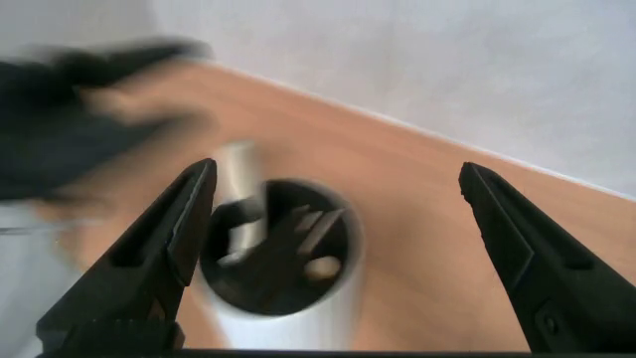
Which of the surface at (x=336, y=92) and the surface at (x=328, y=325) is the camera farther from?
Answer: the surface at (x=336, y=92)
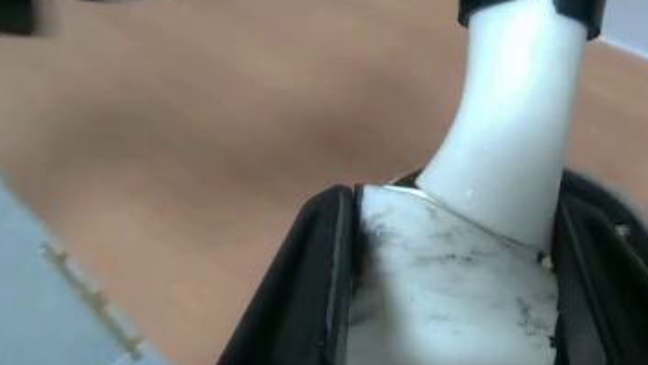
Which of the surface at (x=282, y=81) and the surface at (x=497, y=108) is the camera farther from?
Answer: the surface at (x=282, y=81)
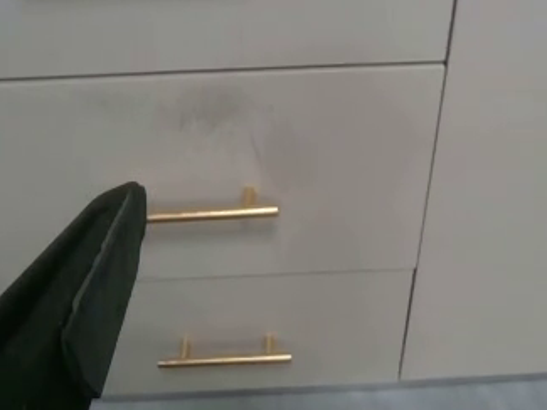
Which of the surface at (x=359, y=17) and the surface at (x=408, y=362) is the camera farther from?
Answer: the surface at (x=408, y=362)
